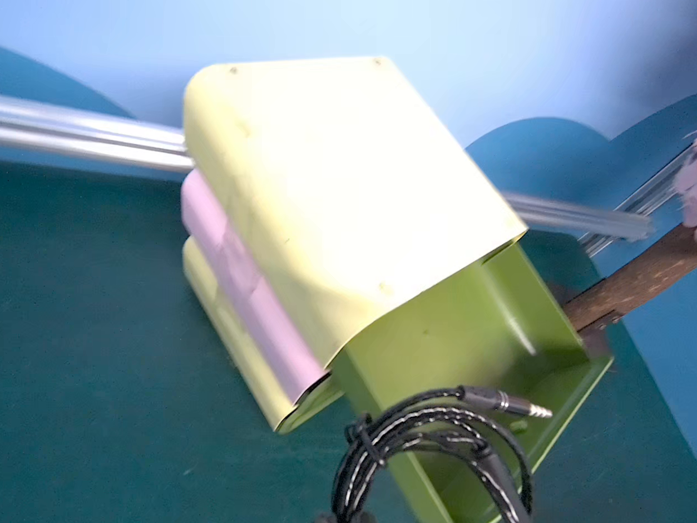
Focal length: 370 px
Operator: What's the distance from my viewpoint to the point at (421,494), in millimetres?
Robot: 187 millimetres
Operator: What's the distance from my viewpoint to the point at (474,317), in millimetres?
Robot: 309 millimetres
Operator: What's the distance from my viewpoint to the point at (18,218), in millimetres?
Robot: 387 millimetres
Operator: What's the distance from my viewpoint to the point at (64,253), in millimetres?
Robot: 383 millimetres
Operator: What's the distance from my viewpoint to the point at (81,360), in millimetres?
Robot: 334 millimetres
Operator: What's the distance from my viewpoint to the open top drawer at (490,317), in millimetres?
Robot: 317 millimetres
